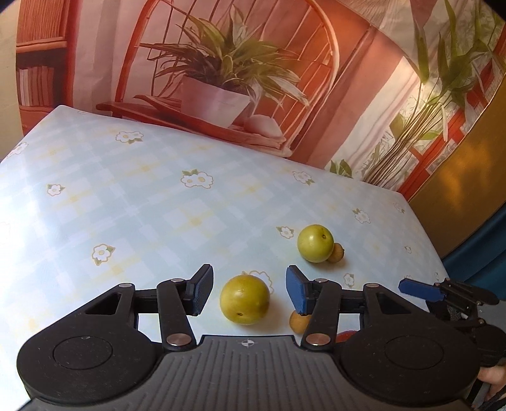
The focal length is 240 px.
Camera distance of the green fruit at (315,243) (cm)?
Looks like 27.3 cm.

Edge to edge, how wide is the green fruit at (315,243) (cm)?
I'd put it at 4.6 cm.

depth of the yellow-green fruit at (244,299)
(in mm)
It's roughly 189 mm from the lens.

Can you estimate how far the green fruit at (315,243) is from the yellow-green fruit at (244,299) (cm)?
My estimate is 12.4 cm.

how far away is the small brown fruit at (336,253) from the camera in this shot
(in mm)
Roughly 294 mm from the viewpoint.

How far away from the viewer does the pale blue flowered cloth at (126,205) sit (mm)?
Estimated at 247 mm.

